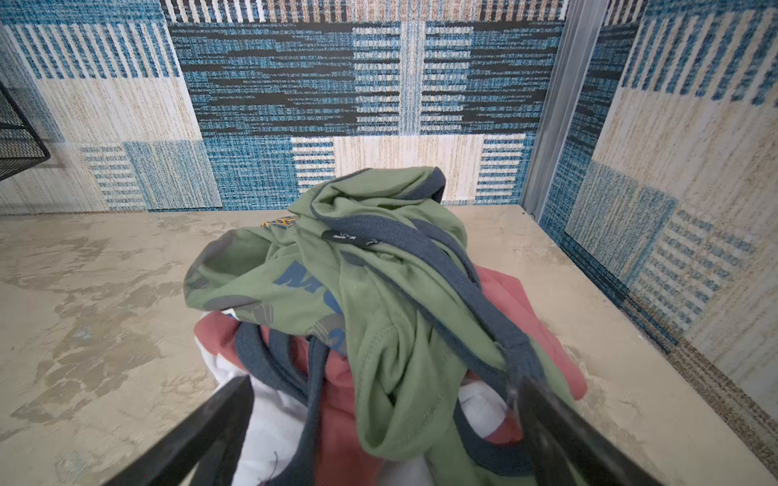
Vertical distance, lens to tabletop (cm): 21.2
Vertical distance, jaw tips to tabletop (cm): 11.9
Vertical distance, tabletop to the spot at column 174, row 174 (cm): 4.9
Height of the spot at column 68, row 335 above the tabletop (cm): 0.0
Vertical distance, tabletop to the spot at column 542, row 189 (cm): 2.0
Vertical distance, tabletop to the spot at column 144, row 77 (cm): 18.6
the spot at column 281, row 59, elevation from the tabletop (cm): 20.6
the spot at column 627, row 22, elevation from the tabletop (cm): 24.0
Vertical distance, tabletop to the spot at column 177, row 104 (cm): 15.1
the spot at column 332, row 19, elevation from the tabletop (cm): 24.9
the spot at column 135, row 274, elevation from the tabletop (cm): 0.0
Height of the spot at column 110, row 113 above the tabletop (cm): 14.0
